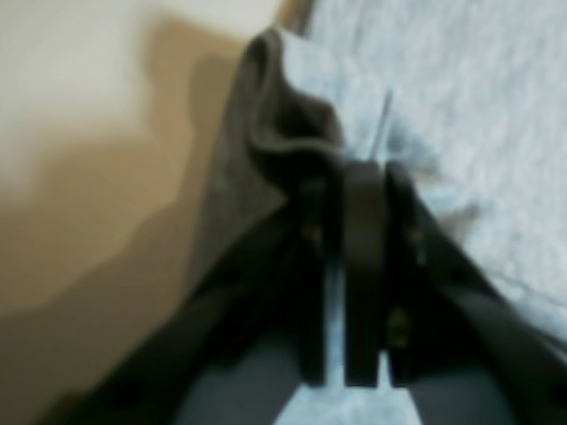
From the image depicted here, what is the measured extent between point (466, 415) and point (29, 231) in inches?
3.54

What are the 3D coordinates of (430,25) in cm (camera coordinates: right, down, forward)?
(4.0, -5.1, 14.1)

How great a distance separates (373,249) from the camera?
96 millimetres

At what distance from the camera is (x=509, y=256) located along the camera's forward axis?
13.2 centimetres

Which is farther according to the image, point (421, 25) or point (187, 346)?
point (421, 25)

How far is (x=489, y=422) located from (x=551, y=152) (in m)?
0.108

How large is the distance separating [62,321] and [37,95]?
0.047 m

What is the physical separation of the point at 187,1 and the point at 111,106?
0.031 metres

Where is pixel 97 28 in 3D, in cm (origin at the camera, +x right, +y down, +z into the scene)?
(-3.9, -4.0, 12.1)

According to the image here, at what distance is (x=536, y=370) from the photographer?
63 mm

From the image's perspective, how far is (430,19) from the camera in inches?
5.57

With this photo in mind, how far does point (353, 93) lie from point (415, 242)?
46mm

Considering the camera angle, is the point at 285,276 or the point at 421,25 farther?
the point at 421,25

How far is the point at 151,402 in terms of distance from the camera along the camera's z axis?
0.207 ft

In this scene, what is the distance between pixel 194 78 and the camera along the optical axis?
125 mm

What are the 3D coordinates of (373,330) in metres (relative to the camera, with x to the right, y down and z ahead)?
(0.017, 0.022, 0.096)

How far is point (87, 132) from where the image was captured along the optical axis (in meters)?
0.118

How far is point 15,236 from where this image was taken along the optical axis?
0.112m

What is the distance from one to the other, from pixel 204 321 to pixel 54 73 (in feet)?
0.232

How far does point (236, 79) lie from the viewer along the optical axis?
12.7cm

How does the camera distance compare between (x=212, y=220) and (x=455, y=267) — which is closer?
(x=455, y=267)
